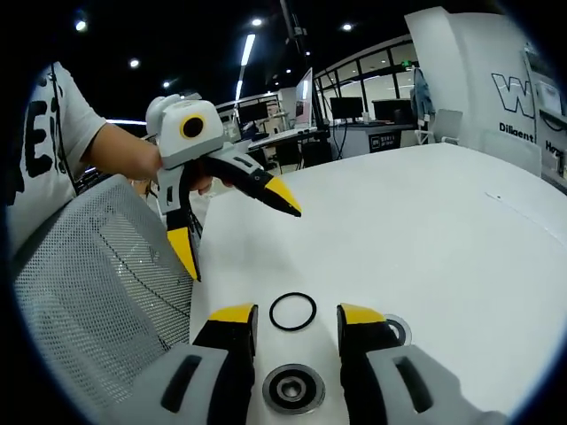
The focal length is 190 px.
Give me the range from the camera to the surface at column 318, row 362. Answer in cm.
Looking through the camera, the surface at column 318, row 362 is about 11.3cm away.
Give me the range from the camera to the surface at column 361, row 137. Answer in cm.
Looking through the camera, the surface at column 361, row 137 is about 184.1cm away.
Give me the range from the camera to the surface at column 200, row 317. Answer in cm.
Looking through the camera, the surface at column 200, row 317 is about 16.6cm away.
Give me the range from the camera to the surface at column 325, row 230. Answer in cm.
Looking through the camera, the surface at column 325, row 230 is about 27.0cm away.
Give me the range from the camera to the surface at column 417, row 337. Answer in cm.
Looking through the camera, the surface at column 417, row 337 is about 10.4cm away.
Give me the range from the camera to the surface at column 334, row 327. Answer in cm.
Looking through the camera, the surface at column 334, row 327 is about 13.9cm away.
